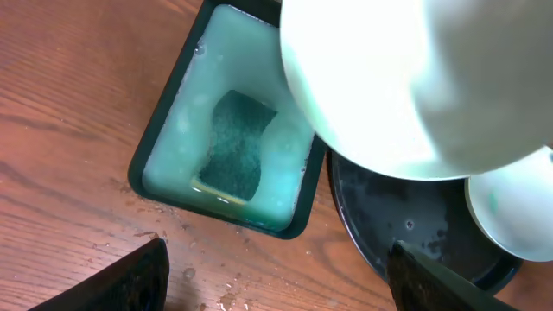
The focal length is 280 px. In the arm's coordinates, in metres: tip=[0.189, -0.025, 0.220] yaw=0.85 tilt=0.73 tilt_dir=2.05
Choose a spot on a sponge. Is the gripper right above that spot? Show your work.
Sponge: at (229, 176)
Where the gripper would land: (212, 228)
Offset right in the image ≈ 0.015 m
Offset up in the image ≈ 0.057 m
Image right, in the arm's axes = (cos(yaw), sin(yaw)) = (cos(0.85), sin(0.85)) = (0.660, 0.751)
Image up, in the arm's axes = (-sin(yaw), cos(yaw)) = (-0.751, 0.660)
Move = offset right × image right + offset up × image up = 0.015 × (0.660, 0.751) + 0.057 × (-0.751, 0.660) = (-0.033, 0.049) m
Target = tip + move = (0.189, -0.025) + (-0.033, 0.049) = (0.156, 0.024) m
Distance to move = √((-0.033)² + 0.049²) = 0.059 m
Lined up (within 0.02 m)? 0.059 ≥ 0.02, so no
